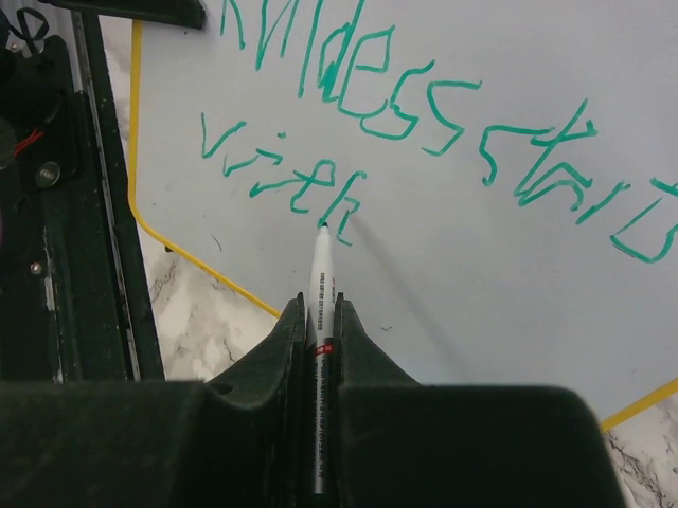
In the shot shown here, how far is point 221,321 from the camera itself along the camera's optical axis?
1.184ft

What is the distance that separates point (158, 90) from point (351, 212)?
14.4 cm

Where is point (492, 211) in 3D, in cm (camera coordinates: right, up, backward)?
(6.5, 2.0, -17.9)

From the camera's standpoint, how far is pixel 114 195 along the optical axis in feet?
1.404

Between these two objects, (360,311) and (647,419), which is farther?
(647,419)

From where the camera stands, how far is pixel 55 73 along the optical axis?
47.8 cm

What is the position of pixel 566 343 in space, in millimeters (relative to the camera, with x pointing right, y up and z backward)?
(103, -40, -190)

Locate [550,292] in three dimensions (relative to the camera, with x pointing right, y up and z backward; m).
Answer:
(0.092, -0.016, -0.182)

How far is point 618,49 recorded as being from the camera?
0.438ft

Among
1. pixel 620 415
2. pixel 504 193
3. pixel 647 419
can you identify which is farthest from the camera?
pixel 647 419

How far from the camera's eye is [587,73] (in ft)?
0.460

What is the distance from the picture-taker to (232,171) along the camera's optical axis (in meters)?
0.249

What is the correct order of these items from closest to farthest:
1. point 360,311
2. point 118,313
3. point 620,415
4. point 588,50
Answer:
point 588,50 < point 620,415 < point 360,311 < point 118,313

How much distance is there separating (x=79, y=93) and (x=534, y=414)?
0.570 meters

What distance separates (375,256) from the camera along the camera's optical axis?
223mm

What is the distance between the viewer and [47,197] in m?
0.436

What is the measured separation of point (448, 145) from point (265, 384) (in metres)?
0.135

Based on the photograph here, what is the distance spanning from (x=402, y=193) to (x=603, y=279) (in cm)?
9.2

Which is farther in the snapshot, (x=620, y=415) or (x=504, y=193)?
(x=620, y=415)

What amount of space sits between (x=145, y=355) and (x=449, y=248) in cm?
30.2

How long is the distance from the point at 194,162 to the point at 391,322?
158 mm

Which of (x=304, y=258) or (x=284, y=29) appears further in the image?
(x=304, y=258)

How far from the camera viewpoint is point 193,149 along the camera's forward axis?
0.258m
